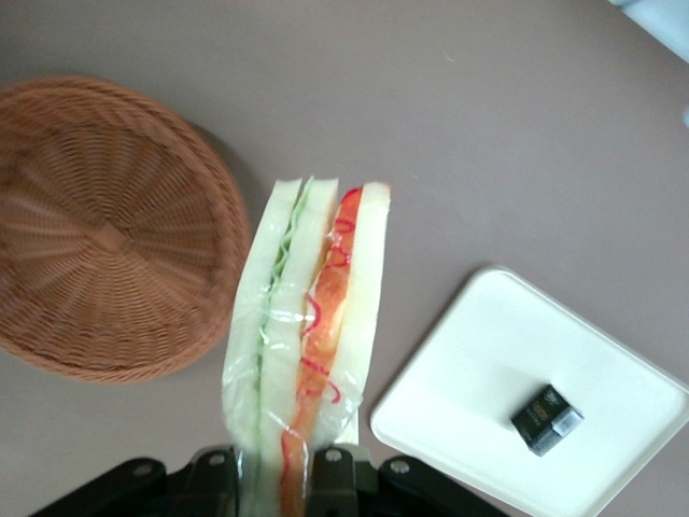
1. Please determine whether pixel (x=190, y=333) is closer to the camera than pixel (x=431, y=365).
Yes.
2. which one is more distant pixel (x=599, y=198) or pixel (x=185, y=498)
pixel (x=599, y=198)
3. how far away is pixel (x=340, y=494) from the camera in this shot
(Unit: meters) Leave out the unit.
0.089
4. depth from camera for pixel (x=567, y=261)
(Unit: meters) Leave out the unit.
0.488
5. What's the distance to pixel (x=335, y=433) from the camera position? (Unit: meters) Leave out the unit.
0.118
